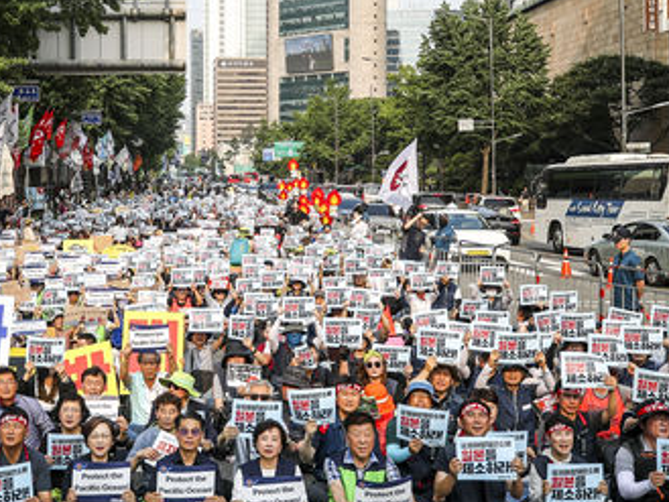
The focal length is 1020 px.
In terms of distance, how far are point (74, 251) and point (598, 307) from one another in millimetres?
9792

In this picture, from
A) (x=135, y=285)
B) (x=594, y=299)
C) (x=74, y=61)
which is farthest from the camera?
(x=74, y=61)

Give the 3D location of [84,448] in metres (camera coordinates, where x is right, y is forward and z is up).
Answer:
(-1.98, 8.05, -1.56)

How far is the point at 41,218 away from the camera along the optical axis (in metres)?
41.2

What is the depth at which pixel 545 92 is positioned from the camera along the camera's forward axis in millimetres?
65161

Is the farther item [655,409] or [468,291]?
[468,291]

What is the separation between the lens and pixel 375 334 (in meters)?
12.6

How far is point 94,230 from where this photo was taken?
34.0 meters

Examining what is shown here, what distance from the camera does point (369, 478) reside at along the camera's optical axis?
7830 mm

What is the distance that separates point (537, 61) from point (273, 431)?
6046cm

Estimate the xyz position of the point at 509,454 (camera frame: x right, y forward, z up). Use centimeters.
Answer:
(124, 776, -145)

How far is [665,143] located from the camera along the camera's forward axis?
6307 cm

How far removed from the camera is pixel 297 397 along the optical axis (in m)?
8.76

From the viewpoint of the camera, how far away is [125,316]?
38.9ft

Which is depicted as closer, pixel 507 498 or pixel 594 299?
pixel 507 498

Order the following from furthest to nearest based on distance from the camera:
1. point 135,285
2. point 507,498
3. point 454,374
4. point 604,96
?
point 604,96, point 135,285, point 454,374, point 507,498

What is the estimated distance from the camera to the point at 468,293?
2194 cm

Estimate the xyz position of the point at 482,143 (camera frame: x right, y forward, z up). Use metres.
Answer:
(9.22, 65.92, 6.85)

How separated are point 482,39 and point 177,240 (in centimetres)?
4442

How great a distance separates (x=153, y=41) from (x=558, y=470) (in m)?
36.6

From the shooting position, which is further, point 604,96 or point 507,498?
point 604,96

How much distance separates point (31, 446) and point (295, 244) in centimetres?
1731

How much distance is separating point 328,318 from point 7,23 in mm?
21174
